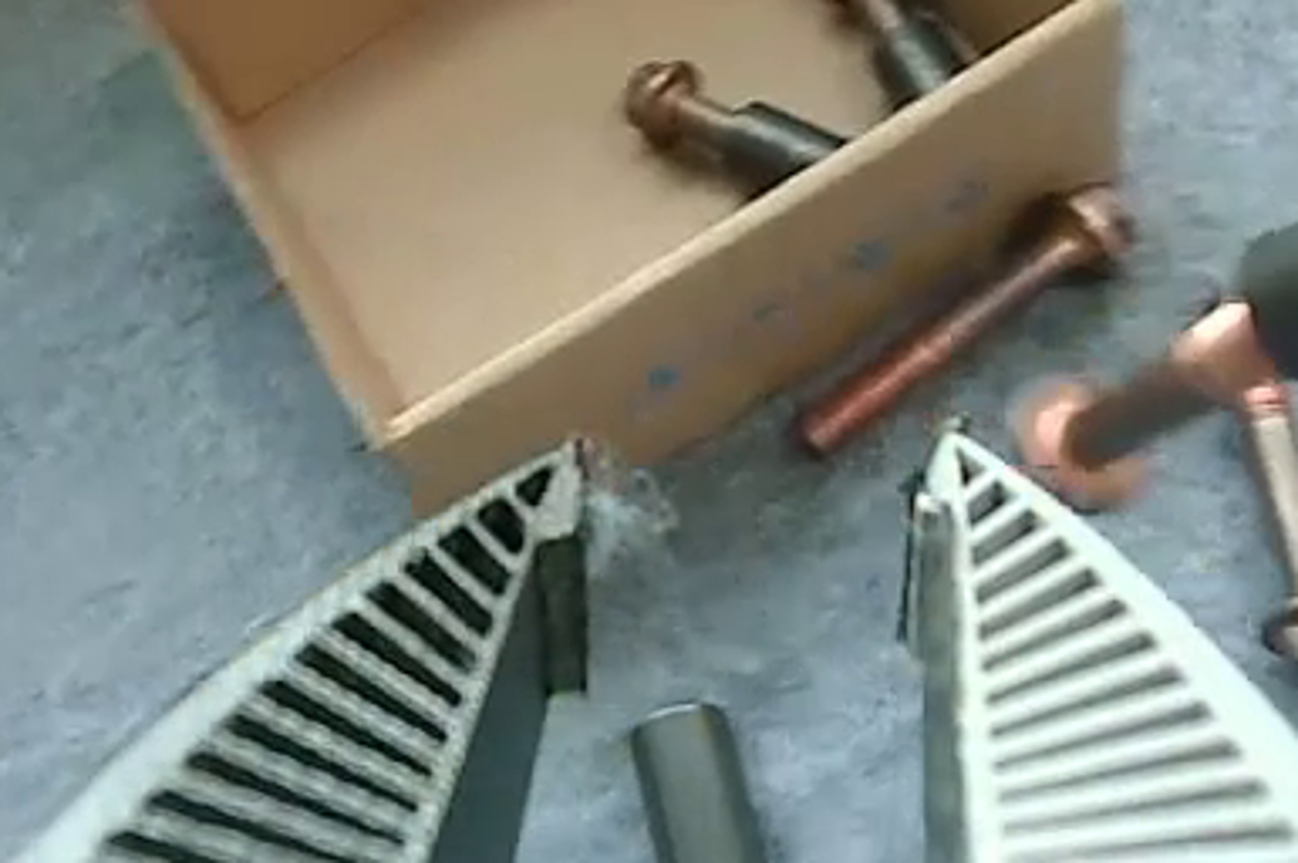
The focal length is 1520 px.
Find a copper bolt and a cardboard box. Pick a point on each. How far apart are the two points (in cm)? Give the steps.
Copper bolt: pixel (1080, 241), depth ~ 28.4 cm
Cardboard box: pixel (406, 32), depth ~ 36.6 cm
Offset across the image ~ 15.0 cm
Depth offset = 36.6 - 28.4 = 8.2 cm
Straight-line distance = sqrt(offset across the image**2 + depth offset**2) = sqrt(15.0**2 + 8.2**2) = 17.1 cm
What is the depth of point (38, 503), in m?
0.32
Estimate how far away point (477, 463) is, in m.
0.26
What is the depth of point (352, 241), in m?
0.33
